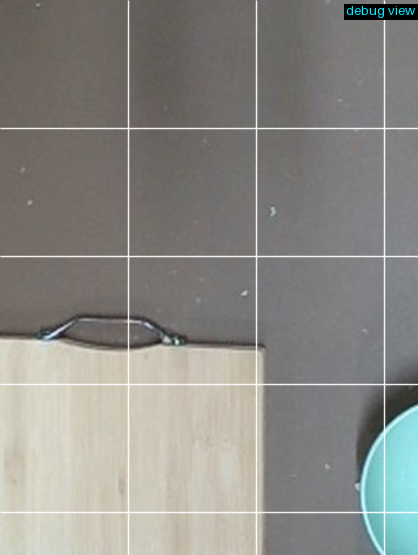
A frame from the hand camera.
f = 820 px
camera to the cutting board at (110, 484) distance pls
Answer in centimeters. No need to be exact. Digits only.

63

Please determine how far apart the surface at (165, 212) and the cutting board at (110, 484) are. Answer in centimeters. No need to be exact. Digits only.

21

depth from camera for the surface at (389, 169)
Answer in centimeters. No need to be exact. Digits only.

58

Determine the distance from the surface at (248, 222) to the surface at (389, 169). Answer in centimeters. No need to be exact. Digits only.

11

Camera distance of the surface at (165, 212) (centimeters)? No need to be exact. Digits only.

62

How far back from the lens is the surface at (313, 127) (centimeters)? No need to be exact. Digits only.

59

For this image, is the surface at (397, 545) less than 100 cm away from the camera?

yes

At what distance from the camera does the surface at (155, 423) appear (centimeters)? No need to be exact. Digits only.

62

